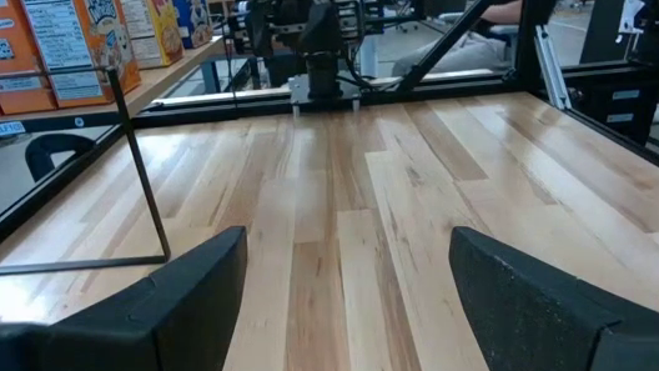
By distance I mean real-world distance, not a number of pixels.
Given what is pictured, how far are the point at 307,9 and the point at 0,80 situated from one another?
1.158 feet

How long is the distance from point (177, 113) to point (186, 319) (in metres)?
0.742

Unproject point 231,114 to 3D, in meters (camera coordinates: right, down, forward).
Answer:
(-0.183, -0.132, 0.744)

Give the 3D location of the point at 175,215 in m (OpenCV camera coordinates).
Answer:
(-0.175, 0.034, 0.452)

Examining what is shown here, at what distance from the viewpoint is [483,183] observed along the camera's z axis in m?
0.461

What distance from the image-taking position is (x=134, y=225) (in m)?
0.439

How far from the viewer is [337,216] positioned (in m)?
0.424

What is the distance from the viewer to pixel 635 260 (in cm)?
33.2

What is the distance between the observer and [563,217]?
0.391m

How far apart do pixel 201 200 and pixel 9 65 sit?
0.757 ft

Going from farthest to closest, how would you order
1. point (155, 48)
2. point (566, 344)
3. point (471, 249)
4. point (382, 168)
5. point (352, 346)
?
point (382, 168)
point (155, 48)
point (352, 346)
point (471, 249)
point (566, 344)

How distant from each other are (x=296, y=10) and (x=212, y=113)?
291mm

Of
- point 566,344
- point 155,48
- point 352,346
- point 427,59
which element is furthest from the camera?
point 427,59

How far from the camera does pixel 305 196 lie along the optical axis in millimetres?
467

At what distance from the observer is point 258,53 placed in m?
0.508

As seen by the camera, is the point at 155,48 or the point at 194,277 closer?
the point at 194,277

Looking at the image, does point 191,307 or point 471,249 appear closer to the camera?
point 191,307

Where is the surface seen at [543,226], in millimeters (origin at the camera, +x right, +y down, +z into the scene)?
(199, 38, 382)

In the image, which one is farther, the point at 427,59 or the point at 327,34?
the point at 427,59

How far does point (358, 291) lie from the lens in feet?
1.065

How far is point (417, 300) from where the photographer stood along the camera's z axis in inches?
12.29

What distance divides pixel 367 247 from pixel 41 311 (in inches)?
11.08
